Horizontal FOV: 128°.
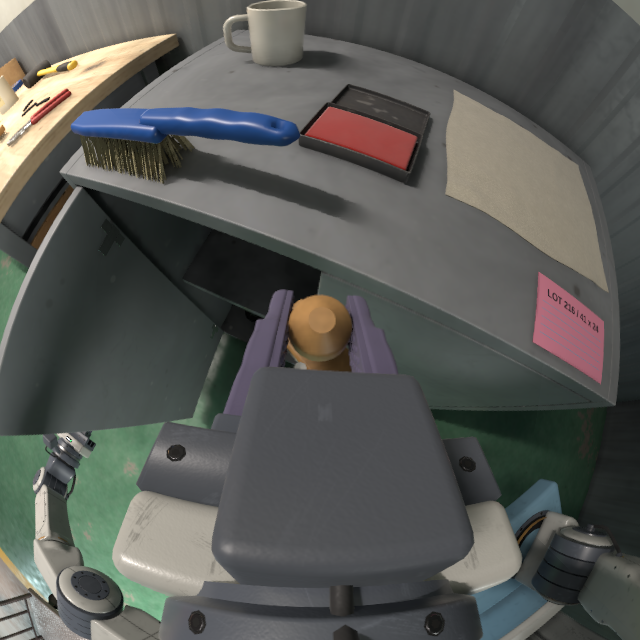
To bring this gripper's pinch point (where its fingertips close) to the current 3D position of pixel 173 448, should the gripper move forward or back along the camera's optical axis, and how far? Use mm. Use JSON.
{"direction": "back", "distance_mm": 115}

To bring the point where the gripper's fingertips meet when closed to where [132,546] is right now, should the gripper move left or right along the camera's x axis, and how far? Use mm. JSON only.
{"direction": "left", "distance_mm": 33}

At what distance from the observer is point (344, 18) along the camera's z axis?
29.1 cm

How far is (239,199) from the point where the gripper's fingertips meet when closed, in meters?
0.125

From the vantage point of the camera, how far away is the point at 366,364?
0.352 feet

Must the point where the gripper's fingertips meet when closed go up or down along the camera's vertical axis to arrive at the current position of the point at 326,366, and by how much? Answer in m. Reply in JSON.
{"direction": "down", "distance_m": 0.038}

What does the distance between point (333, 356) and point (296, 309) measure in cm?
2.8

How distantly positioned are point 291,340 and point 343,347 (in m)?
0.025

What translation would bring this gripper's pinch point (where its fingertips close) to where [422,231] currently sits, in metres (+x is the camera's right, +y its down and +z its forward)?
(0.087, -0.066, 0.054)

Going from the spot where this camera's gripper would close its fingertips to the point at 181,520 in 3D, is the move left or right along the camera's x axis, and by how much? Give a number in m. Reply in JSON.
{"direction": "left", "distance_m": 0.025}

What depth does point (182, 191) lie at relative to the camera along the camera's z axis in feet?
0.719

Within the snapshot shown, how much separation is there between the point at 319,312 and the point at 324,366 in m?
0.064

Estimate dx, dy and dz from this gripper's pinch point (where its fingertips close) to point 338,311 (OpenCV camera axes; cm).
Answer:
(0.9, 0.5, -3.9)

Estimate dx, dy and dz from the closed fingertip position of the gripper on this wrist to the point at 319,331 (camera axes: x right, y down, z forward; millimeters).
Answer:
(0, 14, -45)

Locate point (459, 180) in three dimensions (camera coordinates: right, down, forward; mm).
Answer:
(142, -142, 242)

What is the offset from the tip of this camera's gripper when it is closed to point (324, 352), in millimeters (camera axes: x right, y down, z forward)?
(2, 23, -40)

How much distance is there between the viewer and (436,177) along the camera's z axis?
0.243 metres

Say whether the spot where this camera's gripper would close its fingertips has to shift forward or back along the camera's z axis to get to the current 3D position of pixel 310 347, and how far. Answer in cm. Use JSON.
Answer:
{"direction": "back", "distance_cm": 4.1}

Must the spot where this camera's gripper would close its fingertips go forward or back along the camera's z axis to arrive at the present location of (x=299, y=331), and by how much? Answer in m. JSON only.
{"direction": "back", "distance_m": 0.041}

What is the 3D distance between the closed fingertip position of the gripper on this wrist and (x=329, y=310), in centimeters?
4.2
